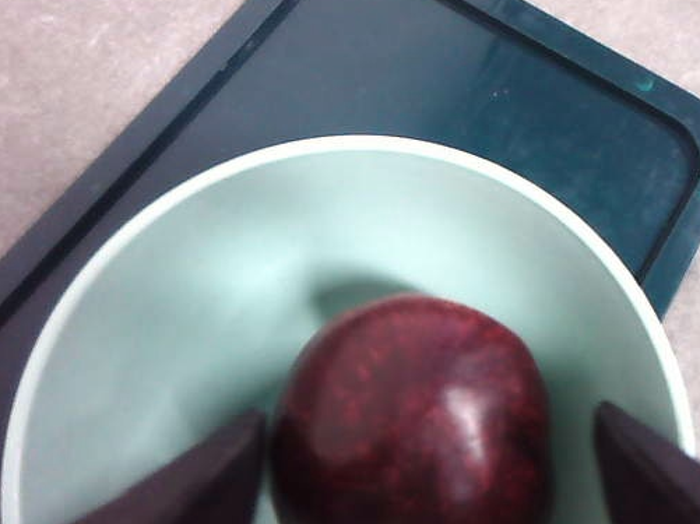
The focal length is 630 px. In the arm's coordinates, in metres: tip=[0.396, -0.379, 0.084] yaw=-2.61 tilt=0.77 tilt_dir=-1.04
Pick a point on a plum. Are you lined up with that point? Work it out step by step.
Plum: pixel (410, 457)
Where the gripper would land if lowered straight down: (437, 423)
Offset right in the picture: about -0.005 m
Offset up in the picture: about -0.009 m
Picture right, in the arm's axes = (cos(yaw), sin(yaw)) = (cos(-2.61), sin(-2.61)) = (-0.862, -0.507)
Picture up, in the arm's axes = (-sin(yaw), cos(yaw)) = (0.507, -0.862)
Move = offset right * picture right + offset up * picture up = -0.005 * (-0.862, -0.507) + (-0.009) * (0.507, -0.862) = (0.000, 0.010) m
Goal = tip + move = (0.396, -0.379) + (0.000, 0.010) = (0.396, -0.369) m
Length of the move = sqrt(0.000^2 + 0.010^2) = 0.010 m
Lined up (within 0.02 m)? 0.010 < 0.02, so yes
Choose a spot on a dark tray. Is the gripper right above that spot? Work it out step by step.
Dark tray: pixel (393, 62)
Where the gripper would land if lowered straight down: (437, 423)
Offset right in the picture: about -0.014 m
Offset up in the picture: about 0.126 m
Picture right, in the arm's axes = (cos(yaw), sin(yaw)) = (cos(-2.61), sin(-2.61)) = (-0.862, -0.507)
Picture up, in the arm's axes = (-sin(yaw), cos(yaw)) = (0.507, -0.862)
Move = offset right * picture right + offset up * picture up = -0.014 * (-0.862, -0.507) + 0.126 * (0.507, -0.862) = (0.076, -0.102) m
Goal = tip + move = (0.396, -0.379) + (0.076, -0.102) = (0.472, -0.481) m
Length of the move = sqrt(0.076^2 + (-0.102)^2) = 0.127 m
Lined up (within 0.02 m)? 0.127 >= 0.02, so no
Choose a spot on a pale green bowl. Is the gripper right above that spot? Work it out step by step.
Pale green bowl: pixel (158, 298)
Where the gripper would land if lowered straight down: (437, 423)
Offset right in the picture: about -0.062 m
Offset up in the picture: about 0.029 m
Picture right, in the arm's axes = (cos(yaw), sin(yaw)) = (cos(-2.61), sin(-2.61)) = (-0.862, -0.507)
Picture up, in the arm's axes = (-sin(yaw), cos(yaw)) = (0.507, -0.862)
Move = offset right * picture right + offset up * picture up = -0.062 * (-0.862, -0.507) + 0.029 * (0.507, -0.862) = (0.068, 0.006) m
Goal = tip + move = (0.396, -0.379) + (0.068, 0.006) = (0.464, -0.373) m
Length of the move = sqrt(0.068^2 + 0.006^2) = 0.068 m
Lined up (within 0.02 m)? 0.068 >= 0.02, so no
